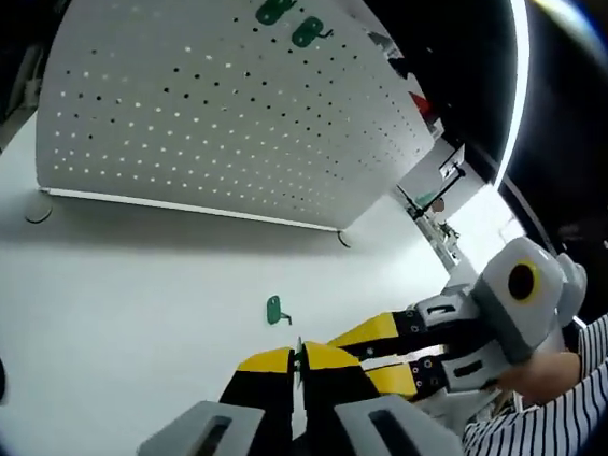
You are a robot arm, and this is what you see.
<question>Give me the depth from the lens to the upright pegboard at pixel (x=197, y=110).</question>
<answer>0.221 metres</answer>
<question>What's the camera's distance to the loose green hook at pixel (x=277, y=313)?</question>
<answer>0.303 metres</answer>
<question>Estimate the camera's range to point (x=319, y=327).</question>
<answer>0.360 metres</answer>
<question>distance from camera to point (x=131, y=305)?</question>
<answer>0.189 metres</answer>
